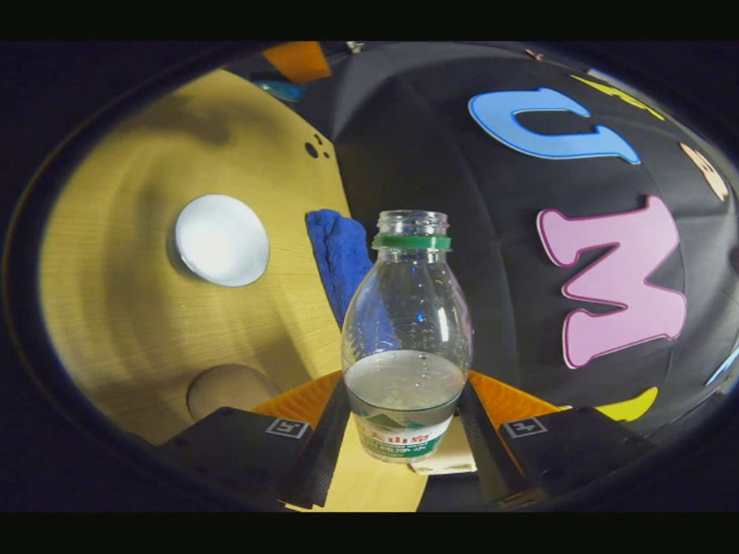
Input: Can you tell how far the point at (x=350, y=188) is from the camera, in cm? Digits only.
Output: 54.4
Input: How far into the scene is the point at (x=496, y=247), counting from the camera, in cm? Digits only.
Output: 37.3
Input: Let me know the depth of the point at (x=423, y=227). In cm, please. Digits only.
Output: 9.8
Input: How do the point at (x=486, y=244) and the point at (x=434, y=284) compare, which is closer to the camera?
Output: point at (x=434, y=284)
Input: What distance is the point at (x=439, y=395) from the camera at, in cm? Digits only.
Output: 9.3
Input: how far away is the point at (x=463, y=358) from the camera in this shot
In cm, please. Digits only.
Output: 9.8
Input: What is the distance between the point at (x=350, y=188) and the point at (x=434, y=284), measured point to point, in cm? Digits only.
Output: 52.0
